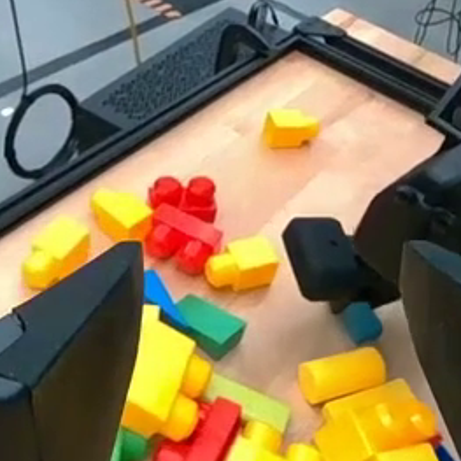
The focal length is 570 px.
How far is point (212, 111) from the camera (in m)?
0.678
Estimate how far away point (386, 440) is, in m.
0.348
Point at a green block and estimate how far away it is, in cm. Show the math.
Pixel: (216, 326)
Edges: (184, 297), (234, 346)
Size in pixels = sqrt((234 - 184)^2 + (346 - 297)^2) = 70 px
Physical size ≈ 5.7 cm
Depth = focal length * physical size / size in pixels = 570 * 5.7 / 70 = 46.4 cm
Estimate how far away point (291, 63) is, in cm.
78.8
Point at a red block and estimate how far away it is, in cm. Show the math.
Pixel: (184, 239)
Edges: (153, 226), (212, 253)
Size in pixels = sqrt((212 - 153)^2 + (253 - 226)^2) = 65 px
Physical size ≈ 5.6 cm
Depth = focal length * physical size / size in pixels = 570 * 5.6 / 65 = 49.1 cm
